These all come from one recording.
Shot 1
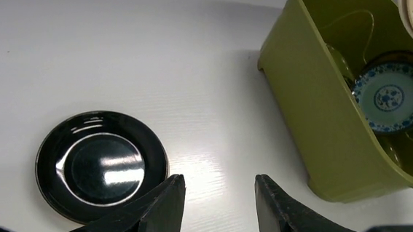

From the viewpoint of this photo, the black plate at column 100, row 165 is 34.2 cm away.
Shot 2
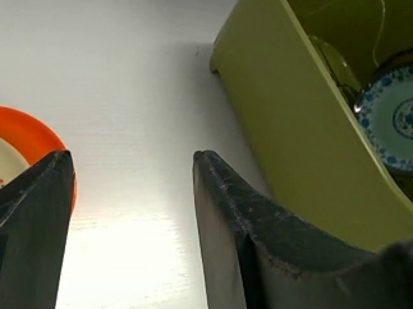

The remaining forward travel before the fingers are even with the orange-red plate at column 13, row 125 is 17.9 cm.
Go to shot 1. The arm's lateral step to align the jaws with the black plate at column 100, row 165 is 14.9 cm left.
